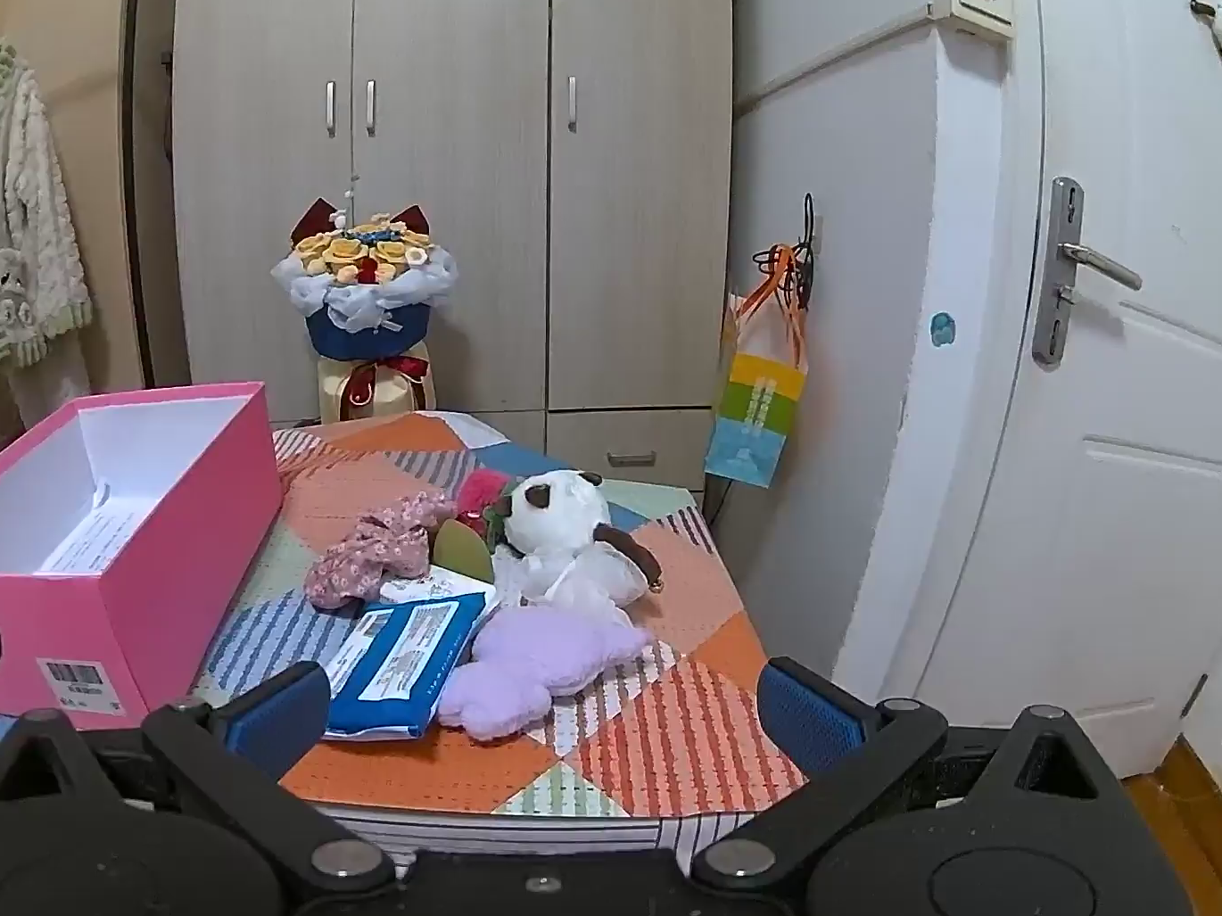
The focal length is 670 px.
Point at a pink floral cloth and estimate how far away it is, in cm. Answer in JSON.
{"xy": [391, 540], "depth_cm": 42.8}
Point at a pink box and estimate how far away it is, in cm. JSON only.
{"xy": [133, 556], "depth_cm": 29.6}
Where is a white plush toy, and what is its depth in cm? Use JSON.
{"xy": [569, 556], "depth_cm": 43.9}
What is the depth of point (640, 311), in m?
1.214
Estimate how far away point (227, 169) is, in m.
0.987
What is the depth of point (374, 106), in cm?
97.7
